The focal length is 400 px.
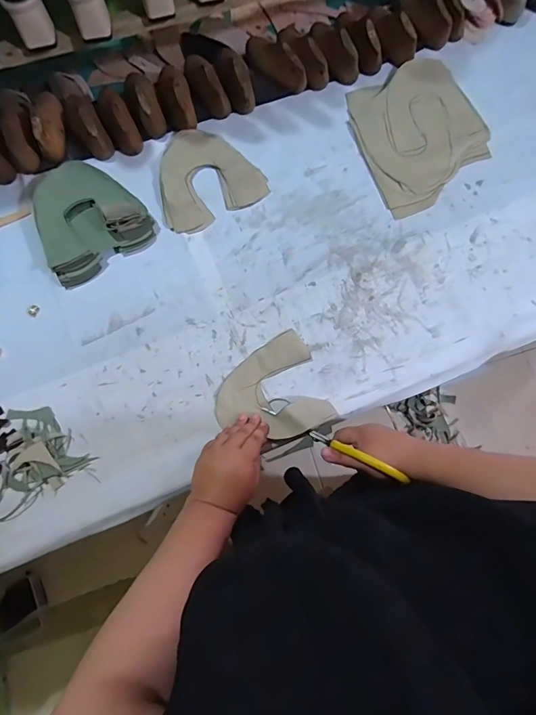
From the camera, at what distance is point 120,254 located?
2.131 feet

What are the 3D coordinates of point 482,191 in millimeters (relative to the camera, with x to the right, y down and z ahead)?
(360, -279, 674)

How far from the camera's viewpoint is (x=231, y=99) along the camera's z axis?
70.9cm

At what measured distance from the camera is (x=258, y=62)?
28.72 inches

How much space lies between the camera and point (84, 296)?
0.63 meters

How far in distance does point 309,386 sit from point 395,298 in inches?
7.74

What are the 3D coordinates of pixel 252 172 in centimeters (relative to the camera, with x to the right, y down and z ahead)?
(-2.6, -31.5, 68.4)

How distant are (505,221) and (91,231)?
0.67m

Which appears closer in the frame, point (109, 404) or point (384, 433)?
point (384, 433)

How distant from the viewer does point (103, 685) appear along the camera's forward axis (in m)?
0.29

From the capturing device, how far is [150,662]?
320 millimetres

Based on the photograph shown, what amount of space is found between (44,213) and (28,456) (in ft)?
1.21

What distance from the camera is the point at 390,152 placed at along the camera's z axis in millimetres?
692

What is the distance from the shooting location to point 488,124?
0.70 meters

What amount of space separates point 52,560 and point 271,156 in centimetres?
128.1

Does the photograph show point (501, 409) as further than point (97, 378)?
Yes

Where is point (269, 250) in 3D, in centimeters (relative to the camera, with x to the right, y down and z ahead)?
(0.3, -17.5, 65.2)

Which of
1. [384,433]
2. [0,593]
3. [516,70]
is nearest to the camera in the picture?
[384,433]

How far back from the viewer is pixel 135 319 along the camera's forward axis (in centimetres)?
62.1

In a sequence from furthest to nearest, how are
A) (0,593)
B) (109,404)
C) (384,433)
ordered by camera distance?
1. (0,593)
2. (109,404)
3. (384,433)

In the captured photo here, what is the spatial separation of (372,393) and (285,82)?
0.57 meters

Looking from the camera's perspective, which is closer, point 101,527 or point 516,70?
point 101,527

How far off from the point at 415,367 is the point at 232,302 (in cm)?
29.7
